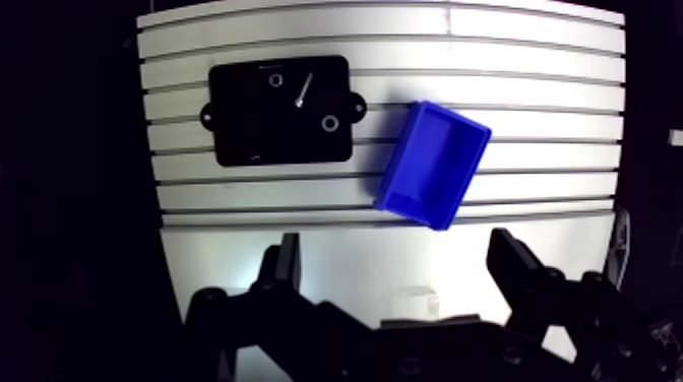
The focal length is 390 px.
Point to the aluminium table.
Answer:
[559,101]

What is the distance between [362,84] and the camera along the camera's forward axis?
1.754 feet

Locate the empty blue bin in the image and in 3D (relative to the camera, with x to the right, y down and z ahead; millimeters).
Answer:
(431, 163), at (155, -47, 563)

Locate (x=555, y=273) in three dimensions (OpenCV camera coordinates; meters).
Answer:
(0.083, 0.029, 0.122)

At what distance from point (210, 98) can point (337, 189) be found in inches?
9.11

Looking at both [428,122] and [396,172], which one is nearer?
[396,172]

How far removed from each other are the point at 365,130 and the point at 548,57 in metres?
0.312

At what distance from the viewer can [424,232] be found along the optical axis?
588 millimetres

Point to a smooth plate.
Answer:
[305,254]

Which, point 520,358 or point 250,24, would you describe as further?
point 250,24

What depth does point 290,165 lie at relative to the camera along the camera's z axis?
22.18 inches

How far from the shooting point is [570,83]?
0.509 meters

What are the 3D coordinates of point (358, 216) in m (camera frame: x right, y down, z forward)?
(0.048, 0.033, 0.598)

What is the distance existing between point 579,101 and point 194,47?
60.5 cm

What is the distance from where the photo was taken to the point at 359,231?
593 millimetres

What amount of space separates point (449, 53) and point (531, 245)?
13.35 inches

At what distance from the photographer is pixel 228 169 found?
584 mm

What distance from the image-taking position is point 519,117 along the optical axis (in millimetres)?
533

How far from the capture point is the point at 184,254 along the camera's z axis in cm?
62.1

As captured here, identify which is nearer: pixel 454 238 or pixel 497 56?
pixel 497 56

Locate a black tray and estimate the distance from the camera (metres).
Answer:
(244, 137), 0.553 metres
